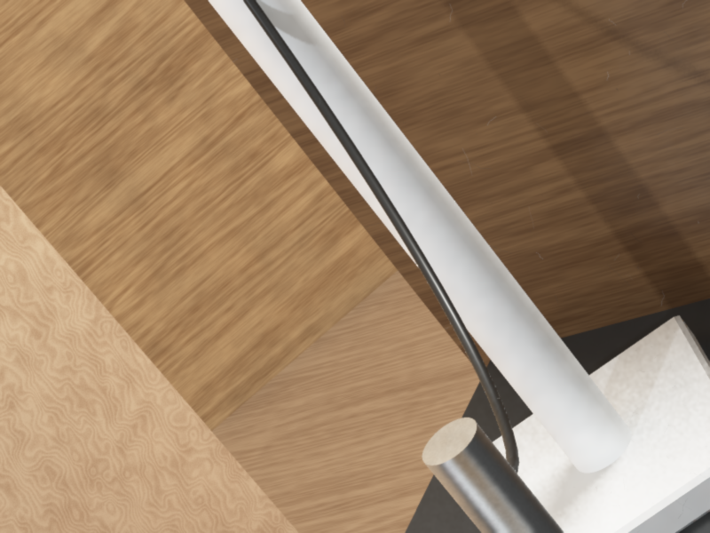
The estimated depth of the spot at (177, 226) from the camera is 306.4 centimeters.
In this photo, of the spot at (312, 525) and the spot at (313, 102), the one closer to the camera is the spot at (313, 102).
From the lens, the spot at (551, 189) is about 105.8 centimeters away.
